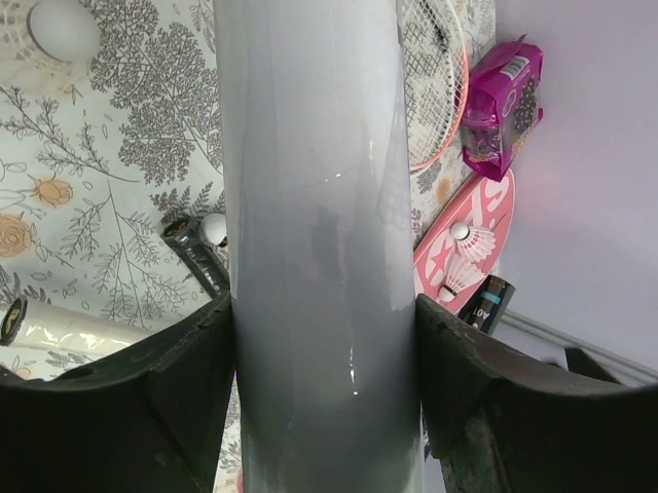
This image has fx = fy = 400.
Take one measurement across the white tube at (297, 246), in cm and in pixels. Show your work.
True size ≈ 5.5 cm
Edges: (231, 251), (411, 240)
Apparent size = √((411 − 231)² + (251 − 240)²) = 180 px
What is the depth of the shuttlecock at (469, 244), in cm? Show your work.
True size ≈ 5.6 cm
Edges: (466, 259), (475, 226)
Apparent size = √((475 − 466)² + (259 − 226)²) = 34 px
Distance = focal length × true size ÷ apparent size = 400 × 5.6 ÷ 34 = 65.9 cm
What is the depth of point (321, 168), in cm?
10.9
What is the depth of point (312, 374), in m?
0.111
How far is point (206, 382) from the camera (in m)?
0.106
